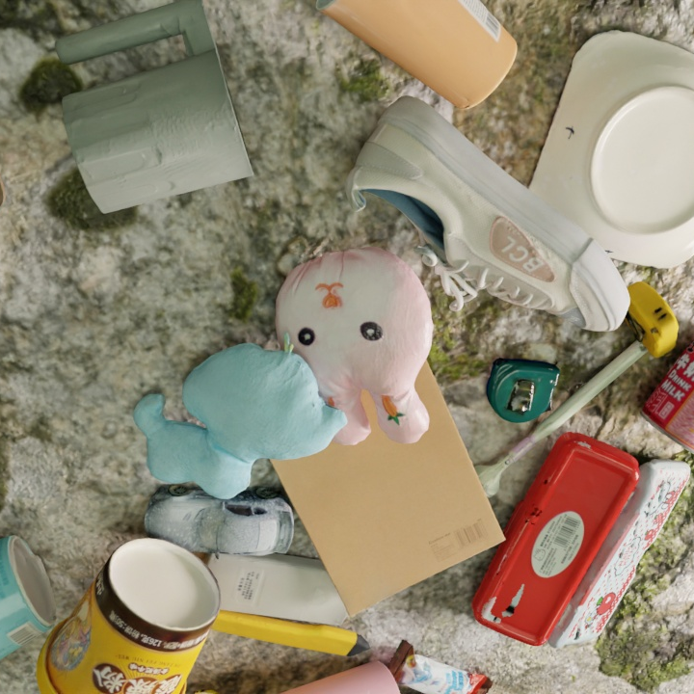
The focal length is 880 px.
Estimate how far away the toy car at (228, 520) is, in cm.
72.1
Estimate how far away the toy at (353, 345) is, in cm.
65.9
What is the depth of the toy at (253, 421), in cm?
66.7
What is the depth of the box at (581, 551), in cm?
78.4
